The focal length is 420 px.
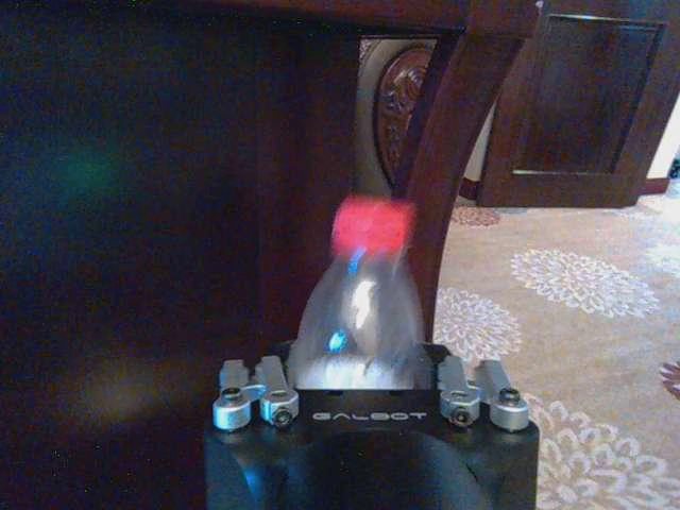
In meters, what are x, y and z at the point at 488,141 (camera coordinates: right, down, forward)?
(0.683, -0.521, 1.854)

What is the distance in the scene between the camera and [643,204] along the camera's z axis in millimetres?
2129

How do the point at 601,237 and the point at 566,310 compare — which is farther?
the point at 601,237

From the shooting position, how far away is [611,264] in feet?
4.90

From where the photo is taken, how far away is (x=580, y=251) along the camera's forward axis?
1.56 m

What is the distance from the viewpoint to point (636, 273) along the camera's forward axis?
1443mm

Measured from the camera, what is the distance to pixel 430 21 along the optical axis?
32.4 cm

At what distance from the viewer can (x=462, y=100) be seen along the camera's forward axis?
390 mm

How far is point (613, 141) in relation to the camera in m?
1.91

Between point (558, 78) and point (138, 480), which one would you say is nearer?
point (138, 480)

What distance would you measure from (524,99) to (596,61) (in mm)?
325

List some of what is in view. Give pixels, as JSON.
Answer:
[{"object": "red cap", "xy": [373, 225]}]

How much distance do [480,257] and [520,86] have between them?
0.82m

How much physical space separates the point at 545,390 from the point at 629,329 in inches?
16.76

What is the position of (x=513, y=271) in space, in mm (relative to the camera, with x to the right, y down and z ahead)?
(595, 44, 1387)

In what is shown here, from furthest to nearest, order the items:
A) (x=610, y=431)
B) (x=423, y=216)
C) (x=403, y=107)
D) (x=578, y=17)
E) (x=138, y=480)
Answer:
(x=578, y=17) > (x=403, y=107) > (x=610, y=431) > (x=138, y=480) > (x=423, y=216)

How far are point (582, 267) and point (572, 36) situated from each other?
95.6cm

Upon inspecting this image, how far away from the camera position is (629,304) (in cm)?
126.0
